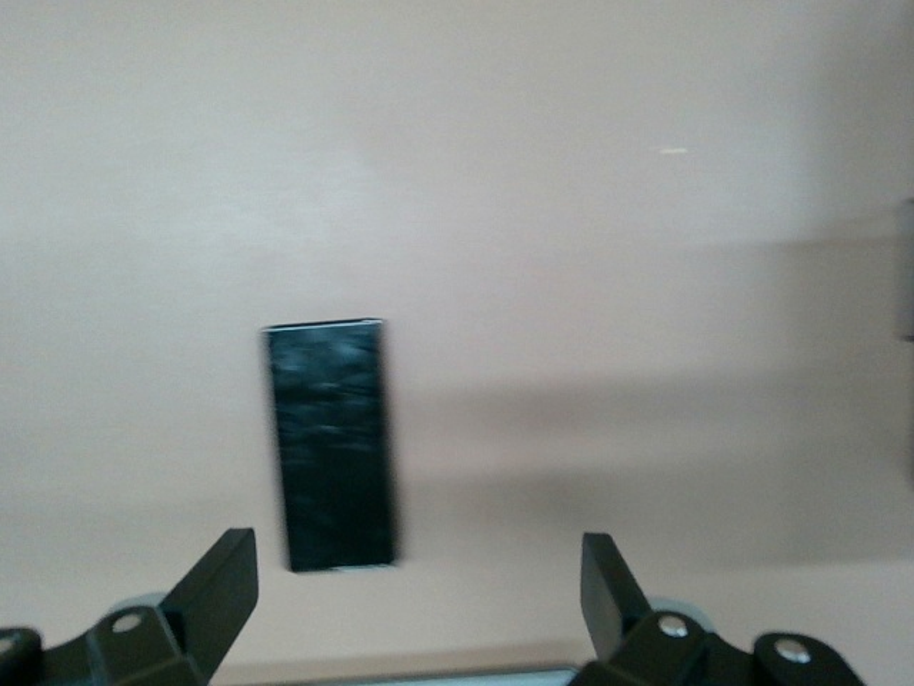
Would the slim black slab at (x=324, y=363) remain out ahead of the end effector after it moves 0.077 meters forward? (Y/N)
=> Y
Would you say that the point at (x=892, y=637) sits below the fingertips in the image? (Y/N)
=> Y
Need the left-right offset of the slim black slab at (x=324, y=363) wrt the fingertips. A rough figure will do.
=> left by 7 centimeters
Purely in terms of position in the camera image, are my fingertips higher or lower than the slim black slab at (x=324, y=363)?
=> lower
